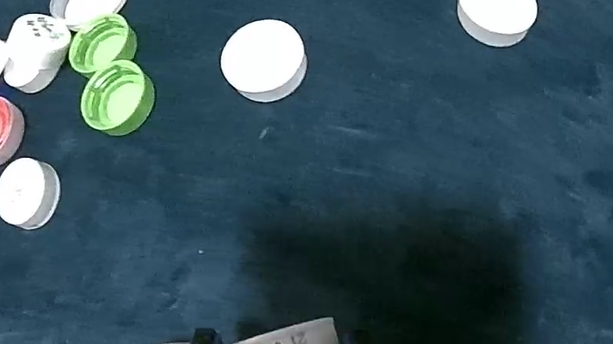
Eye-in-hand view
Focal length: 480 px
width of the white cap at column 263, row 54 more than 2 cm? yes
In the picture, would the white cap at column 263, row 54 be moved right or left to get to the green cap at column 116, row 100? left
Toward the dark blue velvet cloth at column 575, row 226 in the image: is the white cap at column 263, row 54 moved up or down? down
